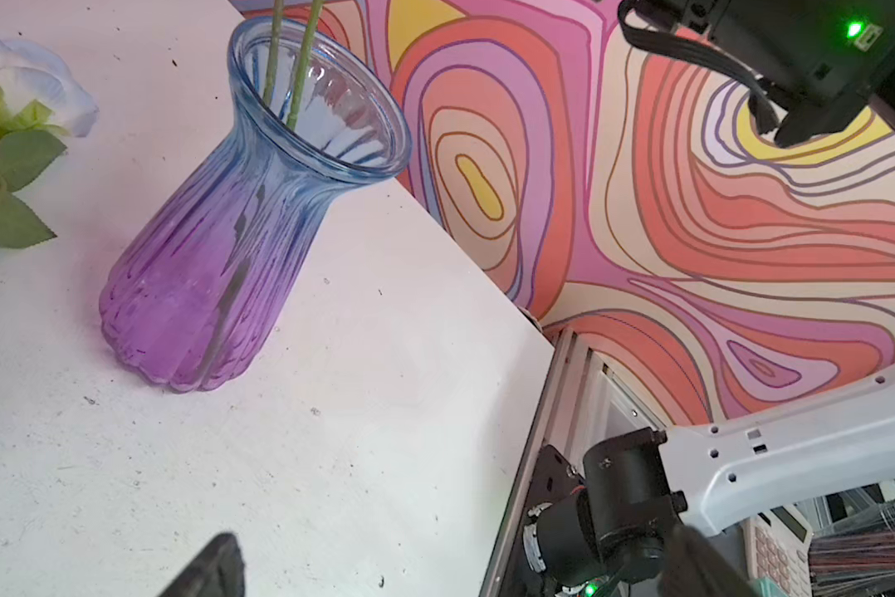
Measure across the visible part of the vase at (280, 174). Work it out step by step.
True span ≈ 22.7 cm
Edges: (170, 389), (346, 48)
Span in the image = √((346 - 170)² + (389 - 48)²) = 384 px
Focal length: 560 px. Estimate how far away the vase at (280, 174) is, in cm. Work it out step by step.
Depth = focal length × true span / span in the image = 560 × 22.7 / 384 = 33.1 cm
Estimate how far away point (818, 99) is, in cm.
19.0
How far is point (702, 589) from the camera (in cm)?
8.1
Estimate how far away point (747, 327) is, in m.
0.673
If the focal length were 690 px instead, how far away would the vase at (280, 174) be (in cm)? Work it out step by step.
Depth = focal length × true span / span in the image = 690 × 22.7 / 384 = 40.8 cm
